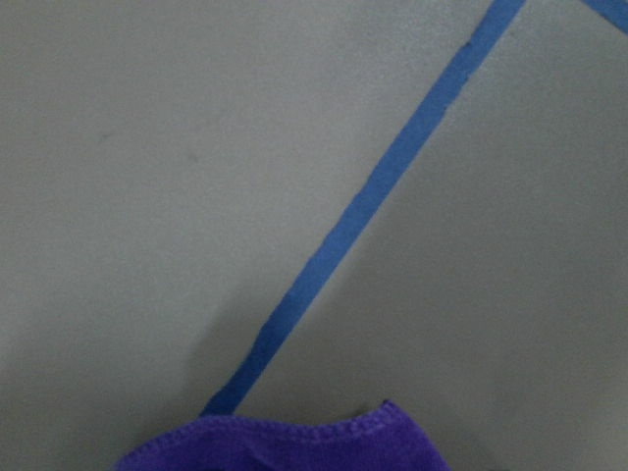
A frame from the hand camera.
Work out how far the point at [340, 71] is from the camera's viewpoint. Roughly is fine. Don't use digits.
Seventeen centimetres.
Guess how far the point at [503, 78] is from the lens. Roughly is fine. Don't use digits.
Seventeen centimetres.
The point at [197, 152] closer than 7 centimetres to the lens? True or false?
False.
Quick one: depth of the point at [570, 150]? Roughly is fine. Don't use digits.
Seventeen centimetres.
